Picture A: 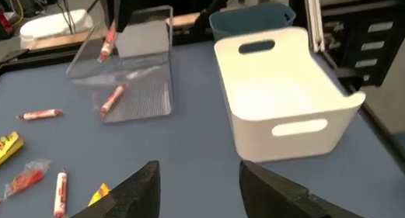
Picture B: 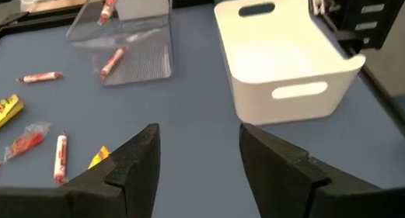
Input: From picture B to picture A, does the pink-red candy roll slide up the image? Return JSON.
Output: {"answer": "no"}
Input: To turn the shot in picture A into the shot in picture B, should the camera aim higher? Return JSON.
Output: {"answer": "no"}
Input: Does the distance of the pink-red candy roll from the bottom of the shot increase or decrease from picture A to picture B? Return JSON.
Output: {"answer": "increase"}
